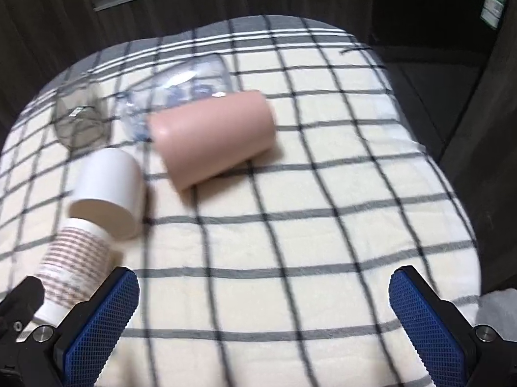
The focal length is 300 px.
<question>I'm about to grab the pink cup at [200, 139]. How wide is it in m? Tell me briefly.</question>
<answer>The width of the pink cup at [200, 139] is 0.064 meters.</answer>
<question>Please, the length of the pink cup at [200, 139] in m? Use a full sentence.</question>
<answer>At its longest, the pink cup at [200, 139] measures roughly 0.102 meters.</answer>
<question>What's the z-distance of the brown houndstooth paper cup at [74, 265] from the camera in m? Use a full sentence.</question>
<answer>The brown houndstooth paper cup at [74, 265] lies at roughly 0.188 meters from the camera.</answer>
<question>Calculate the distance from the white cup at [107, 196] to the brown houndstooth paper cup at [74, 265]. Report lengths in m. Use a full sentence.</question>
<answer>The 3D distance between the white cup at [107, 196] and the brown houndstooth paper cup at [74, 265] comes to 0.059 meters.</answer>
